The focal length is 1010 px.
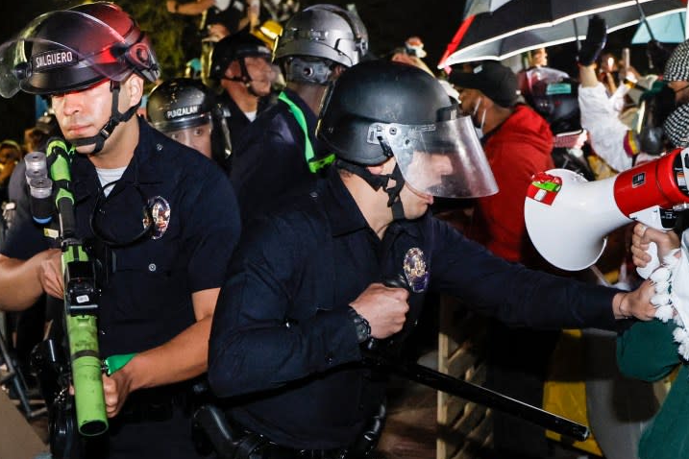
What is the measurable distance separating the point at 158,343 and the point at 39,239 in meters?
0.59

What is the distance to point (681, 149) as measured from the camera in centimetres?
297

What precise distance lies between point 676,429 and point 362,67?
1418mm

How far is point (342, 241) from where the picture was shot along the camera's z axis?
307cm

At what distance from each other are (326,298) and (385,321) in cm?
25

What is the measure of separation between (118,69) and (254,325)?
121 cm

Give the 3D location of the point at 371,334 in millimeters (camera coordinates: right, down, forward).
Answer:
(76, 297, 2840)

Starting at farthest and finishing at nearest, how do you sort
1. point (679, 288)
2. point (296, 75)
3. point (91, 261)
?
1. point (296, 75)
2. point (91, 261)
3. point (679, 288)

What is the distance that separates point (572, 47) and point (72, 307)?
9434mm

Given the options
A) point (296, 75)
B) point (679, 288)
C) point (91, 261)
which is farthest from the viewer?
point (296, 75)

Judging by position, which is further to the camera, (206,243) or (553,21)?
(553,21)

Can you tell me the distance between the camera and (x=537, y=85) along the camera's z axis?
303 inches

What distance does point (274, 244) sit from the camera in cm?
290

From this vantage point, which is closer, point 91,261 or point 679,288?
point 679,288

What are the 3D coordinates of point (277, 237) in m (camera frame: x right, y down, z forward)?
(-0.19, 0.02, 2.91)

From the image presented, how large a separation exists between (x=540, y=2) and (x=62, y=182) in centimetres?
347

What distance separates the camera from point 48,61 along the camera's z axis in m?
3.41

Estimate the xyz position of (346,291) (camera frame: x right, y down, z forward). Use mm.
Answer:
(6, 188, 3061)

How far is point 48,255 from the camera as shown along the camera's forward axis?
3466mm

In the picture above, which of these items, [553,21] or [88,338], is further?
[553,21]

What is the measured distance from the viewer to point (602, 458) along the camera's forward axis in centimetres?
648

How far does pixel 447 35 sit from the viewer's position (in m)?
24.5

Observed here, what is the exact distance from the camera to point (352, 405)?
3.17m
